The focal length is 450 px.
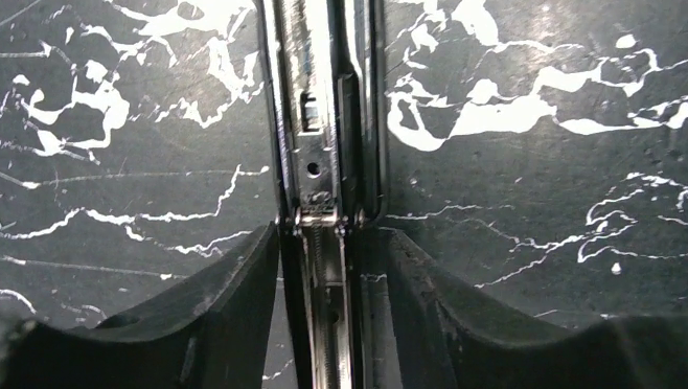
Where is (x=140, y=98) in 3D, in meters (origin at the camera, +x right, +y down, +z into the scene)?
(-0.072, -0.034, 0.158)

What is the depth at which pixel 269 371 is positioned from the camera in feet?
0.578

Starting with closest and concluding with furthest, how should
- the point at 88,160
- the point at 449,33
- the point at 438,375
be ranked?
the point at 438,375 < the point at 449,33 < the point at 88,160

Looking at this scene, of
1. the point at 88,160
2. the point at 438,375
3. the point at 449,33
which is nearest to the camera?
the point at 438,375

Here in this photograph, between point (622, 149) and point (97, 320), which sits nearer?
point (622, 149)

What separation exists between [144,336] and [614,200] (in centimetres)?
14.2

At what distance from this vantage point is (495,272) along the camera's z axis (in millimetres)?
156

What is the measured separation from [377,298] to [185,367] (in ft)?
0.348

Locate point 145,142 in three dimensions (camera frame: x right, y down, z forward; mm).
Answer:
(-72, -19, 161)

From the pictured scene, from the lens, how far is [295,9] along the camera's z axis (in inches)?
5.06

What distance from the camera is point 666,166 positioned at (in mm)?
141

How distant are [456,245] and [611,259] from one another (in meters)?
0.050

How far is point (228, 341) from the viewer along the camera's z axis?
0.290ft

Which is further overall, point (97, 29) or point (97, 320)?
point (97, 320)

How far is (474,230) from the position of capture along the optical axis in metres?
0.154

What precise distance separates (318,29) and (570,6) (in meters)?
0.076

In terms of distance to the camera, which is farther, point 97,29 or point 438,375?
point 97,29

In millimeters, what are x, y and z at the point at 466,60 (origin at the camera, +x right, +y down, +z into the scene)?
(38, -42, 141)

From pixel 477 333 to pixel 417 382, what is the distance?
0.035m

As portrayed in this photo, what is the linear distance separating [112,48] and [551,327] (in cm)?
15.8

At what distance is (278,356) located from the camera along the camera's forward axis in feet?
0.570

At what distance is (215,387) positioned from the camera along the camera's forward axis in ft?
0.262

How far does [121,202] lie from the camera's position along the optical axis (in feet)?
0.550
